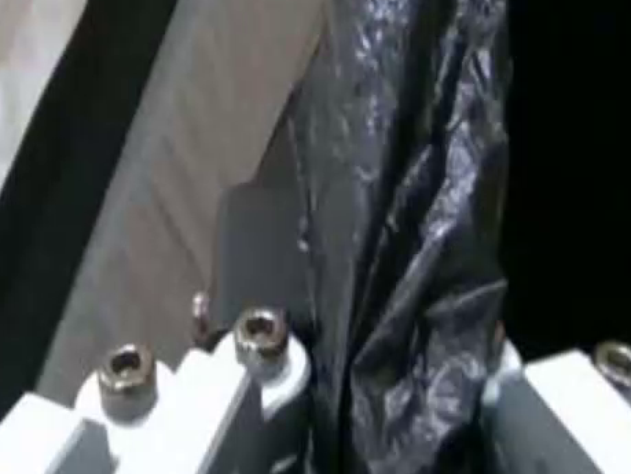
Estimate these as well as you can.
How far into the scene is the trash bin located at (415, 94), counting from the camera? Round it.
11 cm
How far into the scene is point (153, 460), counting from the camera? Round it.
8 cm
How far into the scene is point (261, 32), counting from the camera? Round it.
64 cm
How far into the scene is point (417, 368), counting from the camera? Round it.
10 cm
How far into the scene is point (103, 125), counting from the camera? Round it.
44 cm
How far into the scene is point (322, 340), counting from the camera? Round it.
10 cm
